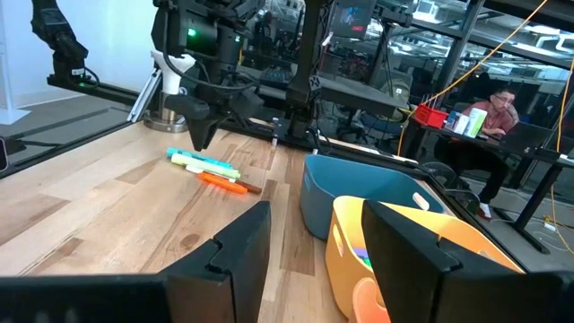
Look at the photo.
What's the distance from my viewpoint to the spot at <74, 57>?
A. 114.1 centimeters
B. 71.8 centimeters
B.
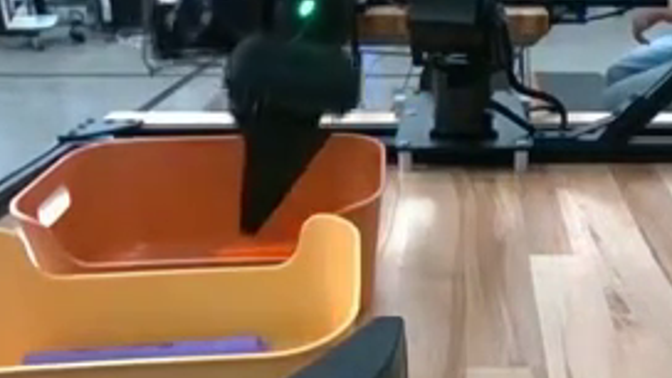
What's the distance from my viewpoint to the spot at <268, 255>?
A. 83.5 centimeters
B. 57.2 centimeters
B.
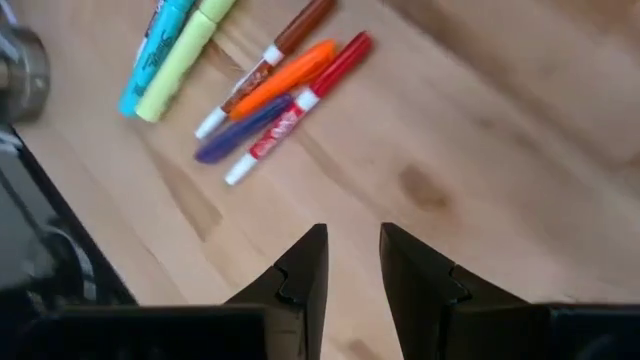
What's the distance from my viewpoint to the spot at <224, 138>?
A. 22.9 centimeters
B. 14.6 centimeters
A.
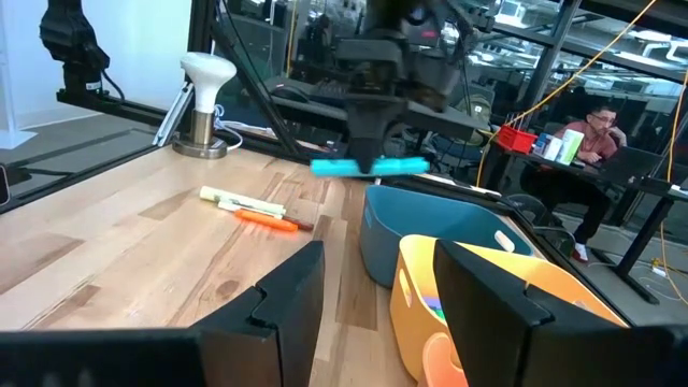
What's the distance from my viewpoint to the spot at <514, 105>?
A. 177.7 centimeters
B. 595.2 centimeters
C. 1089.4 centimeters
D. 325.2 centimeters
D.
